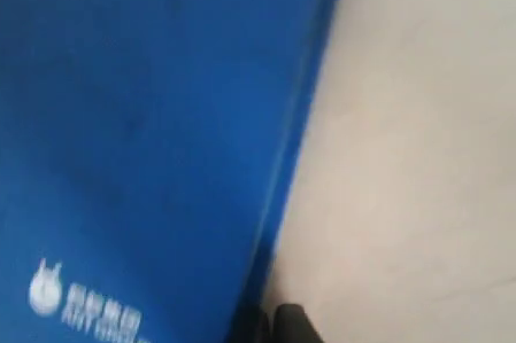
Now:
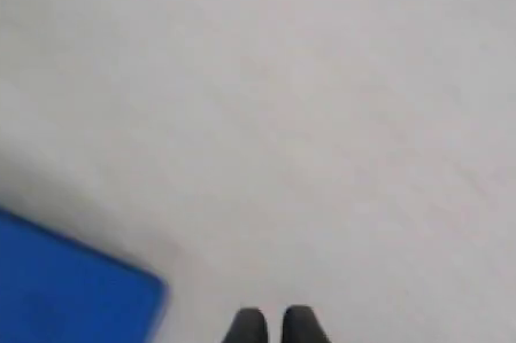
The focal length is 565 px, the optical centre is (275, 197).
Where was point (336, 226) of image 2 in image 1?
out of view
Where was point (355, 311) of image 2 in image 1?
out of view
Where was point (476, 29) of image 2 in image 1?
out of view
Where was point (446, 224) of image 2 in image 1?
out of view
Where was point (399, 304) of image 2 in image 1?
out of view
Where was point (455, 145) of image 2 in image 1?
out of view
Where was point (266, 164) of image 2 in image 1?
out of view
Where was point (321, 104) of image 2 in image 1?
out of view
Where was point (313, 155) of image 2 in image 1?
out of view
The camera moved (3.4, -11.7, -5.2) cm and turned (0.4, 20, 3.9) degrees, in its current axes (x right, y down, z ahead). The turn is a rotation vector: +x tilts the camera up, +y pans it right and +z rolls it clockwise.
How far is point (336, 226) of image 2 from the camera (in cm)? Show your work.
In image 1: out of view, so can't triangulate
Depth by eye ≈ 16.7 cm
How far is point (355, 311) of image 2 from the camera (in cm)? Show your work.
In image 1: out of view, so can't triangulate
Depth by eye ≈ 16.8 cm
